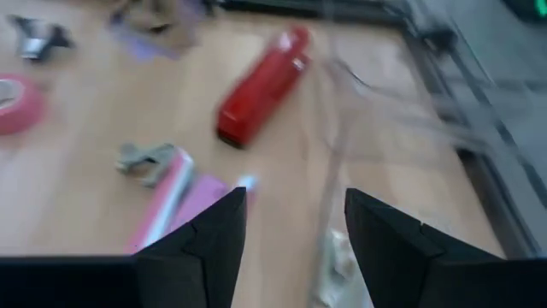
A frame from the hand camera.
Would a hand coming straight in from the right edge of the frame pass the red stapler at <262, 85>'s horizontal position before reaching the pink stapler at <171, 210>'s? Answer: yes
Knock the red stapler at <262, 85> into the pink stapler at <171, 210>: which way does the pink stapler at <171, 210> go on camera, left or right? Answer: left
